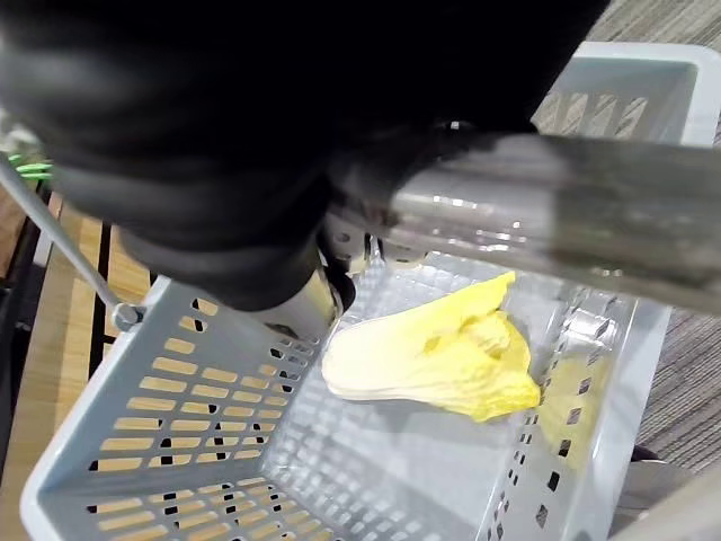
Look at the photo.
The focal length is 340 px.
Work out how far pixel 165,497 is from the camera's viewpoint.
260 mm
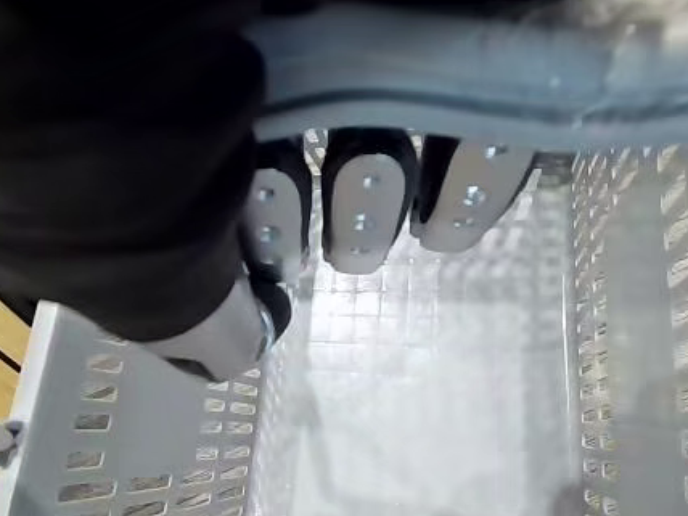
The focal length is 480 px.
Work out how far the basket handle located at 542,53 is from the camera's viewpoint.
63 mm
